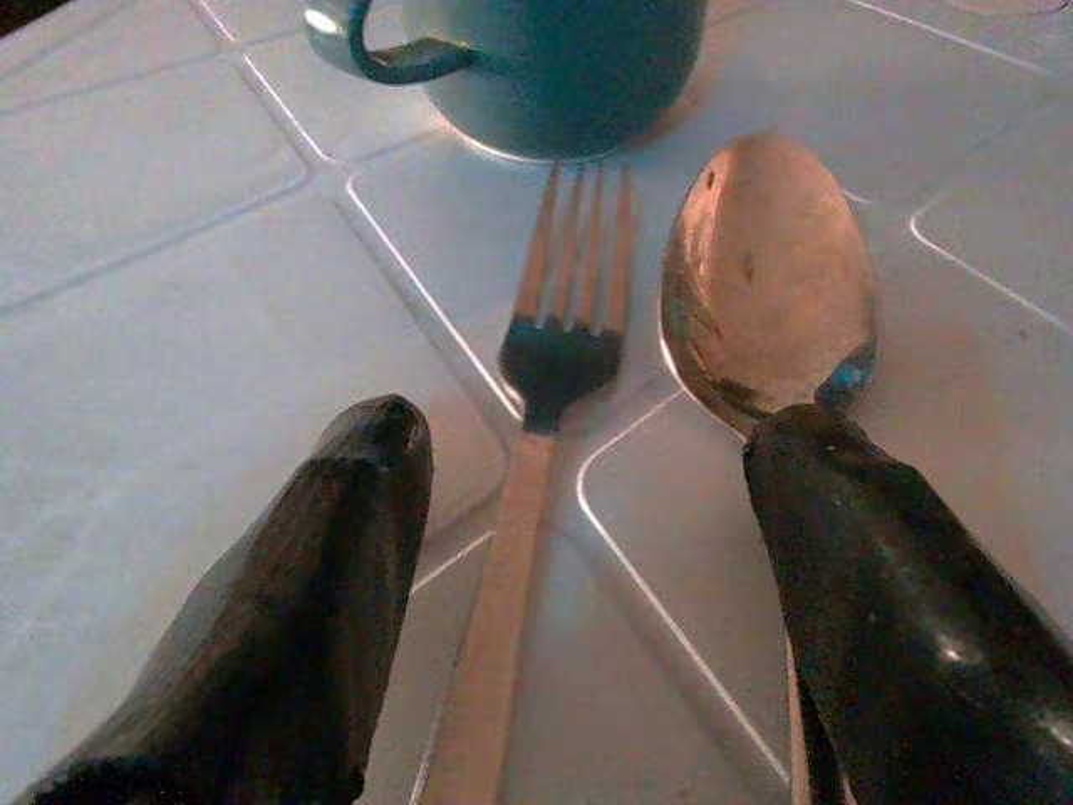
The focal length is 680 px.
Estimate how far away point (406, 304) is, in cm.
14.0
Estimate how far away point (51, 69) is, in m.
0.220
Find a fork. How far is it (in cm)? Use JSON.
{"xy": [532, 455], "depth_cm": 11.7}
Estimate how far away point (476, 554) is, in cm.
10.6
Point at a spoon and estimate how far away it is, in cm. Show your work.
Position in the image: (770, 285)
Endpoints: (660, 314), (865, 250)
Apparent span = √((865 - 660)² + (314 - 250)²) = 215 px
True span ≈ 3.9 cm
Depth = focal length × true span / apparent span = 680 × 3.9 / 215 = 12.3 cm
